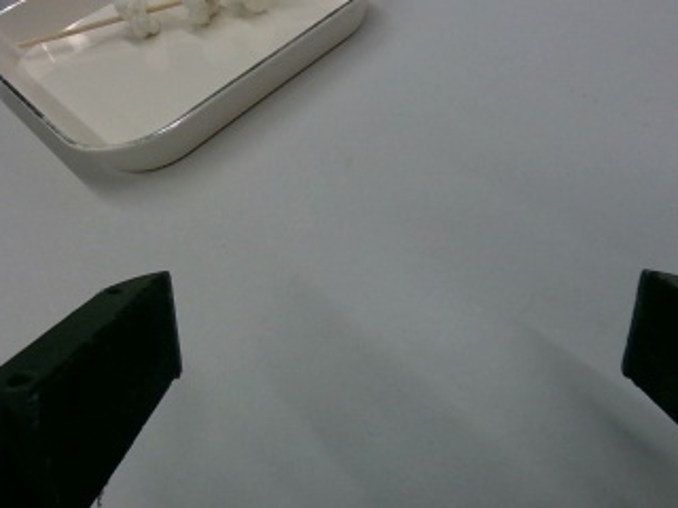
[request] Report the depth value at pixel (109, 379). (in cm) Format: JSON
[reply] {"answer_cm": 6.8}
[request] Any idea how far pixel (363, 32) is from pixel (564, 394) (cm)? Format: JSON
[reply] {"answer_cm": 17.1}
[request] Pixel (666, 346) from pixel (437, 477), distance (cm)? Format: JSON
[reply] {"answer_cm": 5.5}
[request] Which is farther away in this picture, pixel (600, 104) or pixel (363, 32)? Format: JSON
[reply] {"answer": "pixel (363, 32)"}
